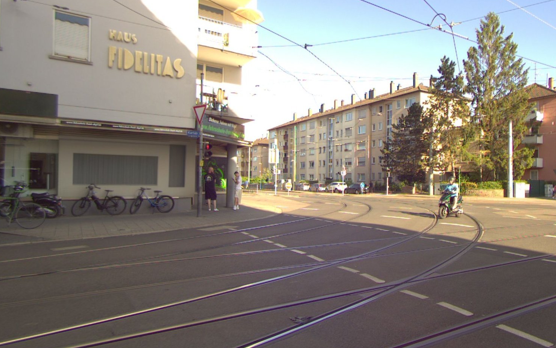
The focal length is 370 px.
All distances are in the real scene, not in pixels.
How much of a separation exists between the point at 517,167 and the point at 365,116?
2895 centimetres

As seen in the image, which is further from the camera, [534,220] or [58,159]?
[58,159]

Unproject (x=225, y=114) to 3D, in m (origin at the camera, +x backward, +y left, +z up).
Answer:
(-16.71, 2.31, 2.54)

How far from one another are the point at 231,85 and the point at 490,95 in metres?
34.5

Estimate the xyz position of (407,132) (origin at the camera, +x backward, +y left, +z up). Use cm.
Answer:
(-5560, -1994, 607)

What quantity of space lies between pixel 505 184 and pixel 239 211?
117 feet

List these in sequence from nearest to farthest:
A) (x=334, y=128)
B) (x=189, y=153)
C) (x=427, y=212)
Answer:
(x=427, y=212), (x=189, y=153), (x=334, y=128)

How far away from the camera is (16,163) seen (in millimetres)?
13580

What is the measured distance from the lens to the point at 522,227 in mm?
10502

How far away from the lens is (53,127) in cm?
1346

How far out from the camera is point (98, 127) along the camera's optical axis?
47.8 feet

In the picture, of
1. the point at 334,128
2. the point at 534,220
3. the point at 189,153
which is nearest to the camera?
the point at 534,220

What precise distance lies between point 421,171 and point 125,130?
44537 mm

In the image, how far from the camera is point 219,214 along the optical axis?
13876mm

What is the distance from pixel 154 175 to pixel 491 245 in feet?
41.0

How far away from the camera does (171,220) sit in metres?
12.1

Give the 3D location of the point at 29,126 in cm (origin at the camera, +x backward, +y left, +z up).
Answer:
(-1276, 810, 149)

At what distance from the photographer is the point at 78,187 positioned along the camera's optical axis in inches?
564

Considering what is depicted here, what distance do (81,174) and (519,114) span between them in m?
41.9

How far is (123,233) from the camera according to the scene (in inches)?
378

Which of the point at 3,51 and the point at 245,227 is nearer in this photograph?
the point at 245,227

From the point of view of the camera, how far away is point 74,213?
520 inches

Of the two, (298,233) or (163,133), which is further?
(163,133)
